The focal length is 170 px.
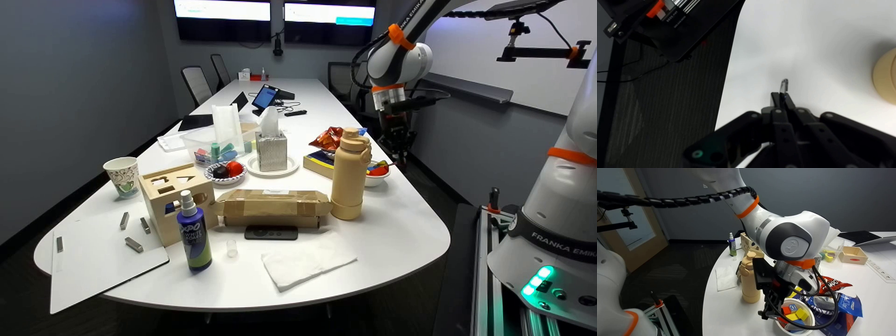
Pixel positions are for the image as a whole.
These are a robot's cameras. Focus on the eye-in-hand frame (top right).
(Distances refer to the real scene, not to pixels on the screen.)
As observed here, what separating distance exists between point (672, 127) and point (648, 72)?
41.4 cm

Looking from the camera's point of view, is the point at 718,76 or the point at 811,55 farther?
the point at 718,76

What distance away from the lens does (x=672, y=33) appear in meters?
0.335

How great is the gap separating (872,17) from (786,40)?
13.8 cm

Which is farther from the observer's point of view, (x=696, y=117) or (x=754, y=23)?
(x=696, y=117)

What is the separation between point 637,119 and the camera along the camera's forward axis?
119.6 centimetres

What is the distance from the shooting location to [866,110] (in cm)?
26.7

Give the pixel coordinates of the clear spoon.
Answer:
(784,85)

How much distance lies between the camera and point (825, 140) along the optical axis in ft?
0.290

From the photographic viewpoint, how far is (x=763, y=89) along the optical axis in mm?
296

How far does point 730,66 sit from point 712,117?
0.839 meters

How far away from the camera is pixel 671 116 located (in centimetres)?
114.6

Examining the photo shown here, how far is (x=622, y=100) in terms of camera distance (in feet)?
4.009

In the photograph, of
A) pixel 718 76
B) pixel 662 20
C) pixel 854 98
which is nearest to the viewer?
pixel 854 98

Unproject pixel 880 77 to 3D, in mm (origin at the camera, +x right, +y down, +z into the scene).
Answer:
(190, -10, 246)

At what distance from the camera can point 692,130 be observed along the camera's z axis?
1114 millimetres

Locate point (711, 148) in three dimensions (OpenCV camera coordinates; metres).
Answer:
(-0.019, 0.033, 0.089)

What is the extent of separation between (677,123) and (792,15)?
1.068m
